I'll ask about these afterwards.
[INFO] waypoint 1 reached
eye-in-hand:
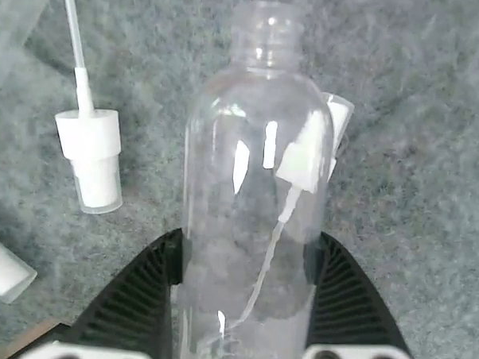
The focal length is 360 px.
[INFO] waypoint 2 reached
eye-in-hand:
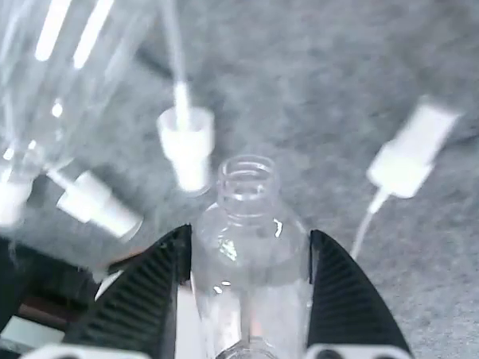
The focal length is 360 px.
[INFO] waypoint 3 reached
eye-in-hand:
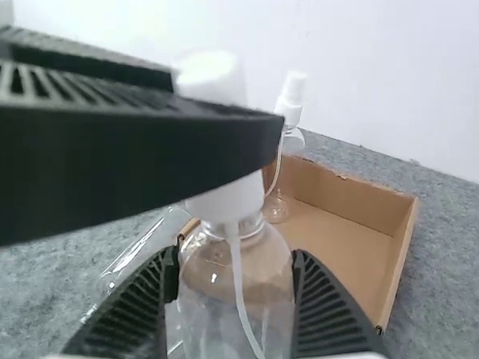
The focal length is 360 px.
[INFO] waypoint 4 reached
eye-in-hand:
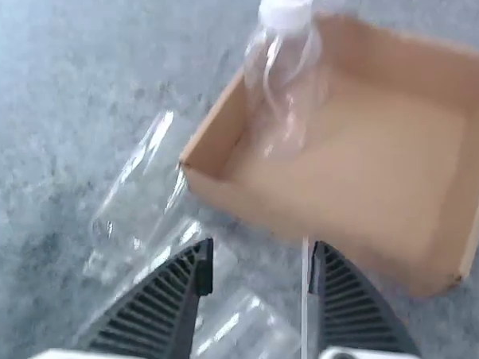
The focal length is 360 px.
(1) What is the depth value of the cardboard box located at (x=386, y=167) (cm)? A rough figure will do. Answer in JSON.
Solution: {"result_cm": 25}
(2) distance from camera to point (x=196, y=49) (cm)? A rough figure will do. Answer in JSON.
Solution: {"result_cm": 32}
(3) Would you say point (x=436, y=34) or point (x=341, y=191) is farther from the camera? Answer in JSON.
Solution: {"result": "point (x=436, y=34)"}
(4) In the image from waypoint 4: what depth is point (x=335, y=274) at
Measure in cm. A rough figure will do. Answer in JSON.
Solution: {"result_cm": 11}
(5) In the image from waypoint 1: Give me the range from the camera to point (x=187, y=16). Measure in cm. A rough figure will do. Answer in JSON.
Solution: {"result_cm": 16}
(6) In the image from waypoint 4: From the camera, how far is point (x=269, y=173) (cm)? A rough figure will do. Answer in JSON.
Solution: {"result_cm": 25}
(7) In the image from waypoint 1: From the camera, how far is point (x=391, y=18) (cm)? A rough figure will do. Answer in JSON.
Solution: {"result_cm": 17}
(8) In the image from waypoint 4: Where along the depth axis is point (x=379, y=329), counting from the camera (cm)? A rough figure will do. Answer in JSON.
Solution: {"result_cm": 9}
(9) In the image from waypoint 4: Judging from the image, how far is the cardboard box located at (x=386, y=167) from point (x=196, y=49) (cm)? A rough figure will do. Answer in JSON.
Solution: {"result_cm": 19}
